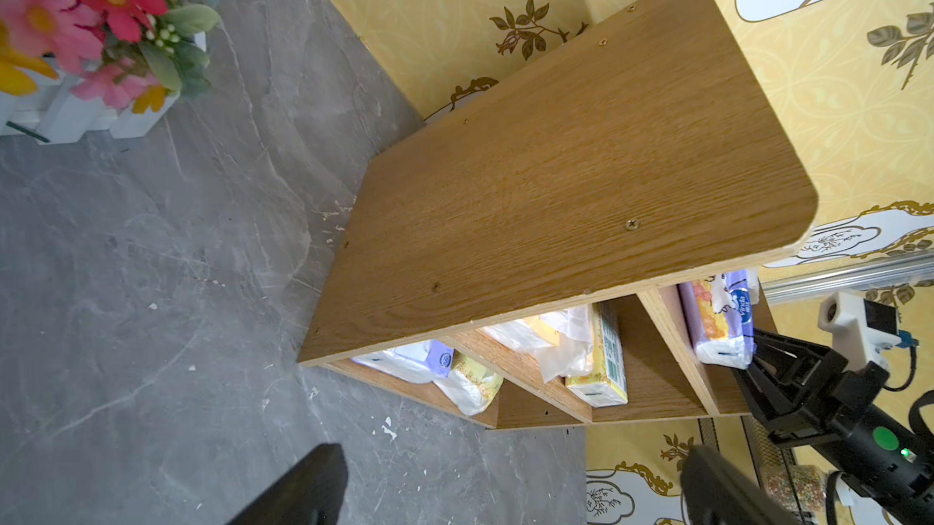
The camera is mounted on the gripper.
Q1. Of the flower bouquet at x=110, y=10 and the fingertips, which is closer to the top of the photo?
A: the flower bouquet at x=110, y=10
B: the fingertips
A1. A: the flower bouquet at x=110, y=10

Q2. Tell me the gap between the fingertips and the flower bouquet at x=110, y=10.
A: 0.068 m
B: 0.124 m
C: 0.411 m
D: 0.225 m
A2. D: 0.225 m

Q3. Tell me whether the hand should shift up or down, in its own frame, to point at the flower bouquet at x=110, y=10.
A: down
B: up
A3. B: up

